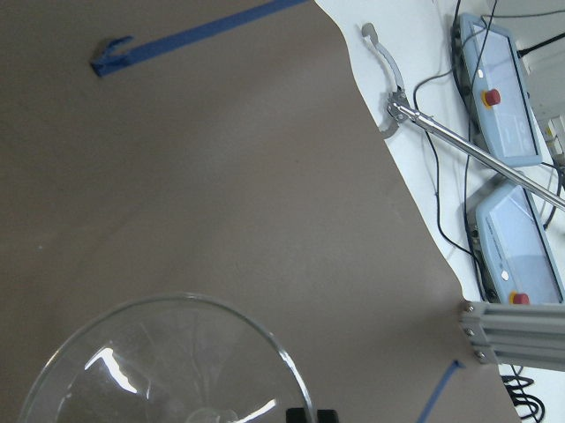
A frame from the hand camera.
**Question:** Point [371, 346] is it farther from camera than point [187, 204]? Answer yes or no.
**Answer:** Yes

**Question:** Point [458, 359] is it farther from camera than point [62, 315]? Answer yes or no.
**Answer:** Yes

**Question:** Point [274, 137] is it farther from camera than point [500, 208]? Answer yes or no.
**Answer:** No

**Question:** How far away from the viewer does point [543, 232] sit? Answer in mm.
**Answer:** About 794 mm

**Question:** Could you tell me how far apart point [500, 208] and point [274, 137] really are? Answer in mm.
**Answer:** About 542 mm

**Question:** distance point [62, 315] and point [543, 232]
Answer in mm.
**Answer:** About 849 mm

